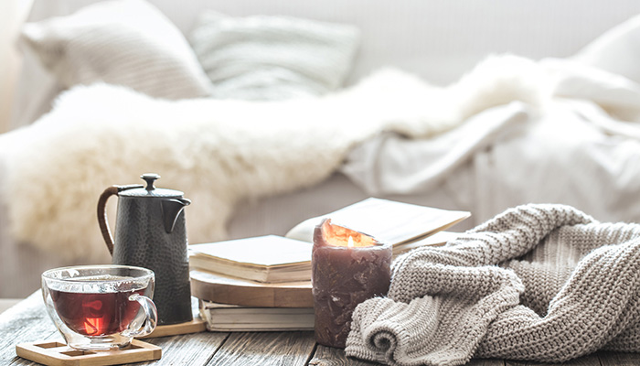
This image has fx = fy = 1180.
What's the 3D distance the glass teacup at x=101, y=305 to the dark metal teapot at x=153, y=242?
approximately 0.5 ft
How much farther into the scene does point x=377, y=172 lie than the glass teacup at x=101, y=305?
approximately 3.7 ft
Which is at less depth: the white pillow at x=273, y=55 or the open book at x=299, y=242?
the open book
I'd like the distance from the camera to the dark metal teapot at x=153, y=242.
approximately 4.3 ft
